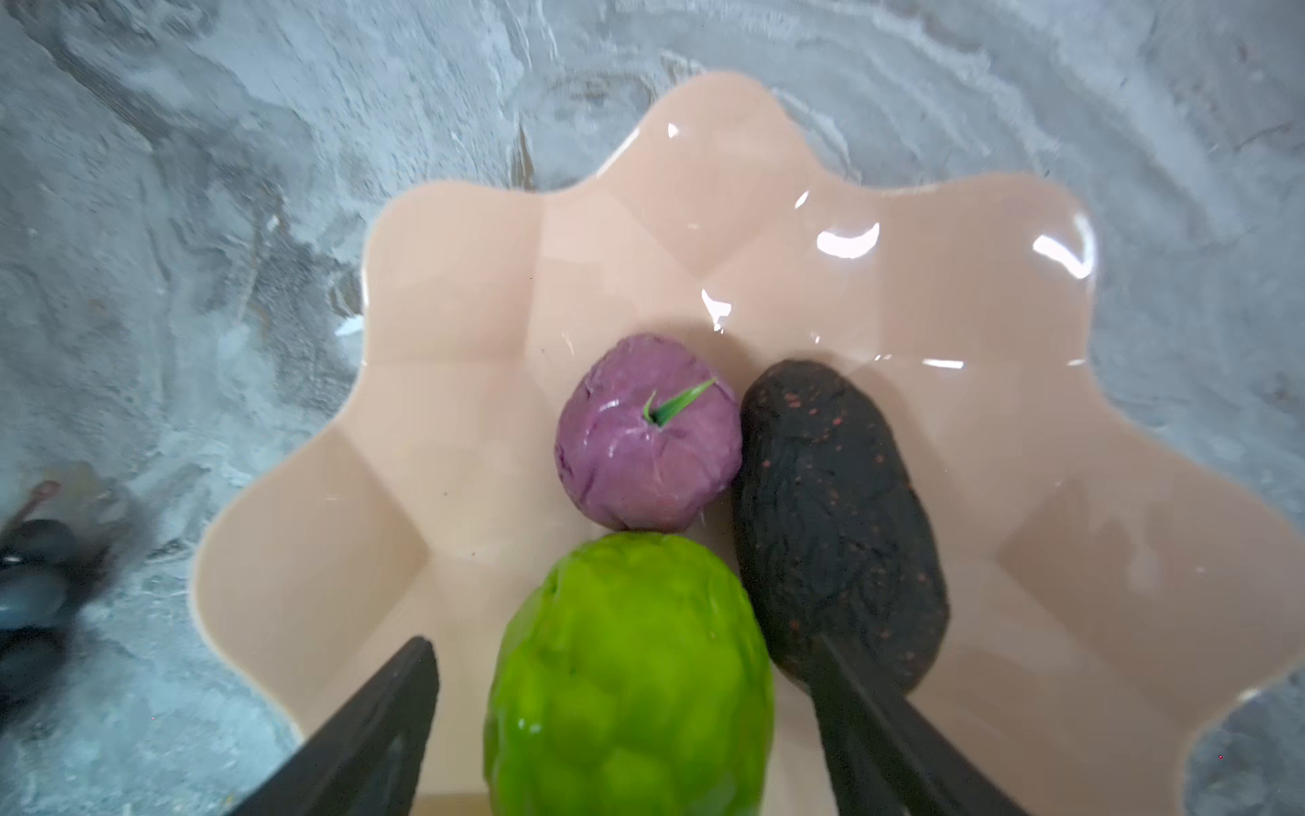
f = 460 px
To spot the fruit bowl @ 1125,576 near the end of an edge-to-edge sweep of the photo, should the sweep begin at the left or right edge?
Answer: left
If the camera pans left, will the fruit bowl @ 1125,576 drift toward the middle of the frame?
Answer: no
